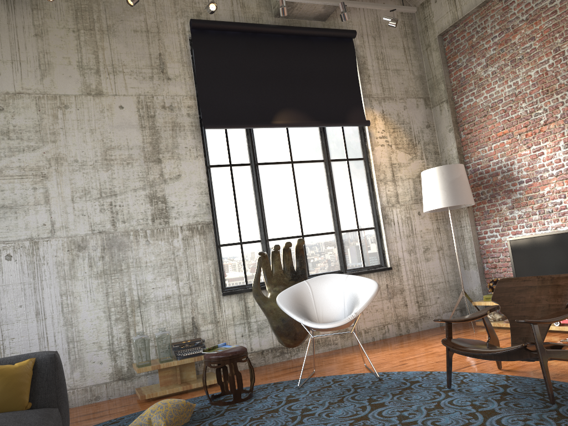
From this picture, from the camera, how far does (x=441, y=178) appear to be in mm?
6639

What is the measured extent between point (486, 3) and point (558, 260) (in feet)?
11.8

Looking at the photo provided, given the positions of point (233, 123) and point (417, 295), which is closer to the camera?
point (233, 123)

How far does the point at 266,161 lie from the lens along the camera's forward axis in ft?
21.9

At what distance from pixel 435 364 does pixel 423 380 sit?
63cm

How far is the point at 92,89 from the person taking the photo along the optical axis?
5.83 meters

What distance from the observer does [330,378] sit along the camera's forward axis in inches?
195

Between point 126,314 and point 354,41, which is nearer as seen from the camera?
point 126,314

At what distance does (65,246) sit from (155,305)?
3.94 feet

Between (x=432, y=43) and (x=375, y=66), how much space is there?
1.01m

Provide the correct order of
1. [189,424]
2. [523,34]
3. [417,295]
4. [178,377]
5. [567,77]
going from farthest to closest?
[417,295], [523,34], [567,77], [178,377], [189,424]

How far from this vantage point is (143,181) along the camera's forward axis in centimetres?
591

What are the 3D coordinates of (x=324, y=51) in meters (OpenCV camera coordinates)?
(0.59, -2.55, 7.09)

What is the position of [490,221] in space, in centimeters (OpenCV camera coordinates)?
(295, -10, 704)

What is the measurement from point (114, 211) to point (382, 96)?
4254 mm

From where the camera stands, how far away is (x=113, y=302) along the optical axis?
5.60m

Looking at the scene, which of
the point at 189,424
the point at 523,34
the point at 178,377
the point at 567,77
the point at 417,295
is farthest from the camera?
the point at 417,295

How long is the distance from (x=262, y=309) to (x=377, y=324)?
198 centimetres

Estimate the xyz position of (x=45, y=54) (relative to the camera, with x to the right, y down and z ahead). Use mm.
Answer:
(-2760, -2020, 5683)

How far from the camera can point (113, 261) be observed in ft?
18.6

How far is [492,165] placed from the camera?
6.91m

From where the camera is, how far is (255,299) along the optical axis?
575 cm

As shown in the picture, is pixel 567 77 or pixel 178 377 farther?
pixel 567 77
